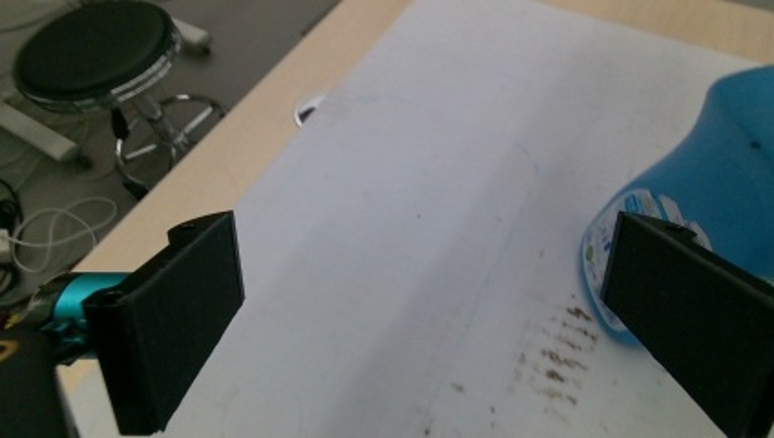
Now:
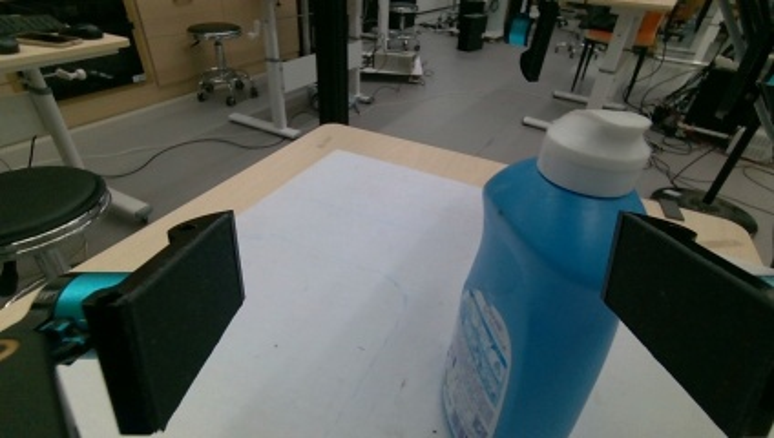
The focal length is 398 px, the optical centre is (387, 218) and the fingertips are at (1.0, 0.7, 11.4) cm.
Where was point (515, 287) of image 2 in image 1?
[744, 221]
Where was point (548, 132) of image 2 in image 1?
out of view
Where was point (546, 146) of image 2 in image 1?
out of view
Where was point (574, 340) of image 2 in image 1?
out of view
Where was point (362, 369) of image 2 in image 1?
[501, 239]
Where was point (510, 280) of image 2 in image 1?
[738, 212]
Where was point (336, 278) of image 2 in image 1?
[462, 145]
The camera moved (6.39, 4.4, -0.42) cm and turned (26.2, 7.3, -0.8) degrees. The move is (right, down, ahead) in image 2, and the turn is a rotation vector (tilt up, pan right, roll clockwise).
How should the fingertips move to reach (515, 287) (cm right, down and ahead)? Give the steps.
Same point in image 1: (744, 221)
Lens distortion: small
With the camera's turn undone = (744, 221) rotated by (-26.2, -7.3, 0.8) degrees = (693, 412)
Disparity in x = 693 - 515 = 178 px
Pixels from centre = 693 - 387 = 306 px
Depth = (focal length * move right - pixels from centre * move ahead) / disparity = (398 * 6.39 - 306 * (-0.42)) / 178 = (2543.22 - (-128.52)) / 178 = 2671.74 / 178 = 15.0 cm
Right of the camera = (x - centre x) * depth / focal length = (515 - 387) * 15.0 / 398 = 4.8 cm
Down from the camera = (y - centre y) * depth / focal length = (287 - 218) * 15.0 / 398 = 2.6 cm
From the fingertips = (right, down, depth) - fingertips = (4.8, 2.6, 15.0) - (1.0, 0.7, 11.4) = (3.8, 1.9, 3.6) cm
If I closed now, would that point be between the fingertips? no
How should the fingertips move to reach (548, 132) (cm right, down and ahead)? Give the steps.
Same point in image 1: out of view, so can't triangulate
Depth: about 13.7 cm
Right of the camera = (x - centre x) * depth / focal length = (548 - 387) * 13.7 / 398 = 5.5 cm
Down from the camera = (y - centre y) * depth / focal length = (132 - 218) * 13.7 / 398 = -3.0 cm
From the fingertips = (right, down, depth) - fingertips = (5.5, -3.0, 13.7) - (1.0, 0.7, 11.4) = (4.5, -3.7, 2.3) cm
If I closed now, would that point be between the fingertips? no
